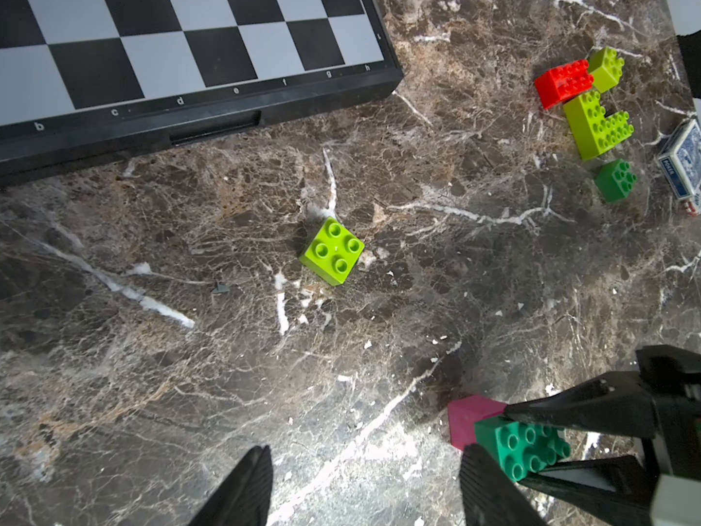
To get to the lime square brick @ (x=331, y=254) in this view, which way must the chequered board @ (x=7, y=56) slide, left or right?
right
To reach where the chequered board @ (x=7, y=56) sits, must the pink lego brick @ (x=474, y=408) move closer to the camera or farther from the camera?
closer
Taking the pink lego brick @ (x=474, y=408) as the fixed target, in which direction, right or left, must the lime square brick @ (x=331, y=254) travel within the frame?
right
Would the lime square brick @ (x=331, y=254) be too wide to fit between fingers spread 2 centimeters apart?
yes
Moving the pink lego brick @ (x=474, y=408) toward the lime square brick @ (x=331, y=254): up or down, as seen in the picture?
up
